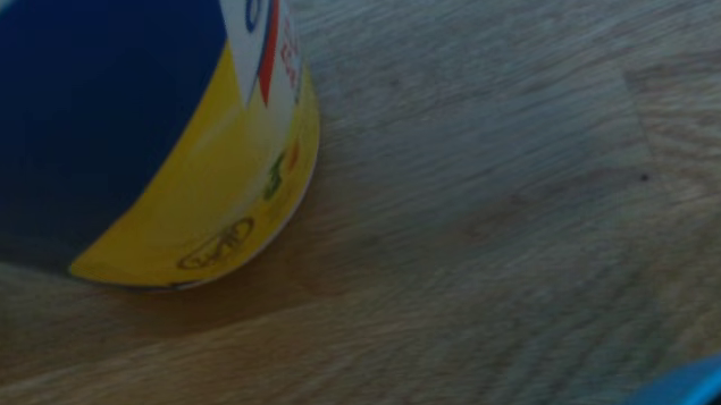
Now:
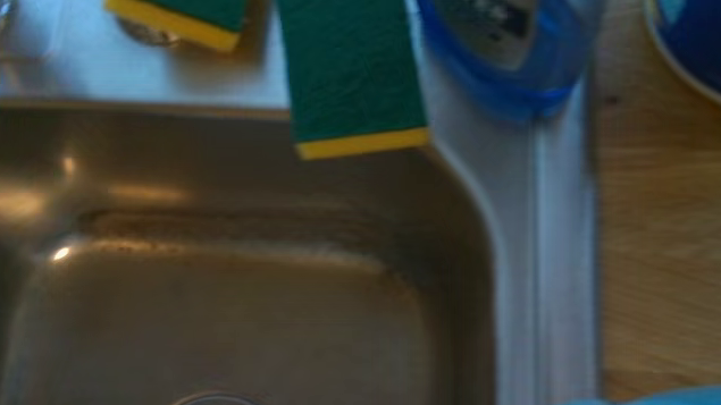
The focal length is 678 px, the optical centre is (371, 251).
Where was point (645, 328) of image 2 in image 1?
out of view
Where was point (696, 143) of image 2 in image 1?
[102, 341]
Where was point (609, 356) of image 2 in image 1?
out of view
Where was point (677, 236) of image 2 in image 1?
out of view
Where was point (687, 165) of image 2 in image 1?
[96, 376]
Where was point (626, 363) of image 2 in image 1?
out of view
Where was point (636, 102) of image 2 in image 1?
[11, 307]
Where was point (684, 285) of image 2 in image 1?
out of view
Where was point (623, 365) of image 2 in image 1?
out of view
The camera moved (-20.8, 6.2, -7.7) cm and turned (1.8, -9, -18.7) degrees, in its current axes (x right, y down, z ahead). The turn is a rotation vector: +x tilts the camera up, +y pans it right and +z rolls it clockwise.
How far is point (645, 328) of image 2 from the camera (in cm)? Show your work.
Match in image 1: out of view, so can't triangulate
Depth by eye ≈ 30.4 cm
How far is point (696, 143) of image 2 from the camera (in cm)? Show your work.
Match in image 1: (102, 341)
Lens distortion: small
Without the rotation = (102, 341) rotated by (-1.8, 9, 18.7) degrees = (200, 287)
Parallax in x = 200 - 696 = -496 px
Pixels from centre = 200 - 371 = -171 px
Depth = (focal length · move right - pixels from centre · move ahead) / parallax = (678 · (-20.8) - (-171) · (-7.7)) / (-496) = (-14102.4 - 1316.7) / (-496) = -15419.1 / (-496) = 31.1 cm
